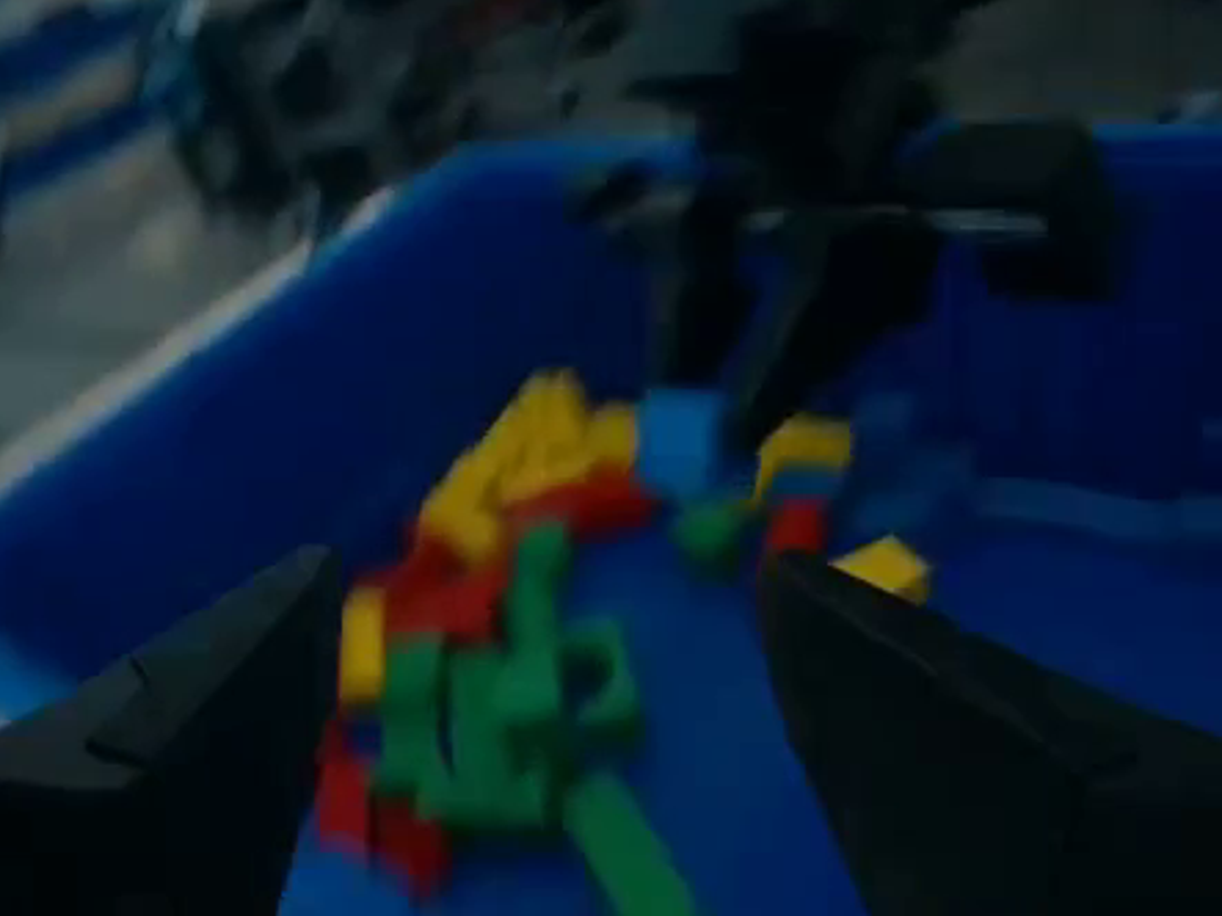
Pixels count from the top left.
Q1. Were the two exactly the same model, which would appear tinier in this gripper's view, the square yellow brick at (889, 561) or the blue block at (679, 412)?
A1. The square yellow brick

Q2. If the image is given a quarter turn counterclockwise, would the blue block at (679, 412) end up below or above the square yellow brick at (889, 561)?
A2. Below

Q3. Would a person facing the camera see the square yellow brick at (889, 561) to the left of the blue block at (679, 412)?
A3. Yes

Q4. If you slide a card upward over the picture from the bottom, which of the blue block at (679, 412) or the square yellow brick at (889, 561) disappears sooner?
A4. The square yellow brick

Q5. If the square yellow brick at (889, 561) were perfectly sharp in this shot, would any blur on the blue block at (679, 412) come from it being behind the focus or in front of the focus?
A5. In front of the focus

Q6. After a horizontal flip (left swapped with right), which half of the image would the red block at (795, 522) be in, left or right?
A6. Left

